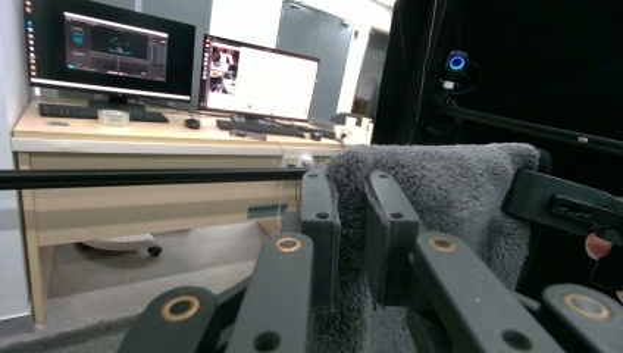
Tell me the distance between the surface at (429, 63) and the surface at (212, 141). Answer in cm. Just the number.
95.7

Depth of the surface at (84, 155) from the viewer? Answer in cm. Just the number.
105.9

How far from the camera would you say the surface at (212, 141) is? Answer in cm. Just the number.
130.6

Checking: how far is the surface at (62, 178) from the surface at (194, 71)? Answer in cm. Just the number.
94.4

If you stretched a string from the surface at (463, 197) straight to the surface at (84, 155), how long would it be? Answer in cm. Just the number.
123.5

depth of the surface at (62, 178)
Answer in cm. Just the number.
79.1

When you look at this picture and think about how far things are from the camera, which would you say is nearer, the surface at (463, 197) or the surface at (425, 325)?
surface at (425, 325)

